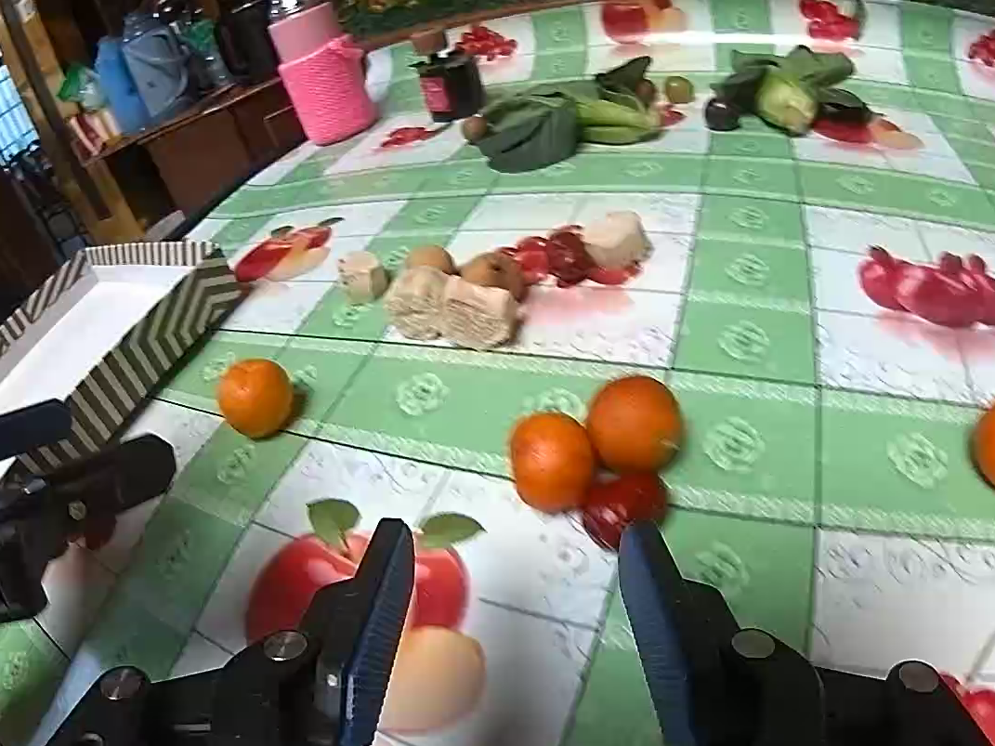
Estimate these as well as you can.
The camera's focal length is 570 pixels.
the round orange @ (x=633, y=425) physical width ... 3 cm.
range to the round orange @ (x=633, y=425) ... 17 cm.
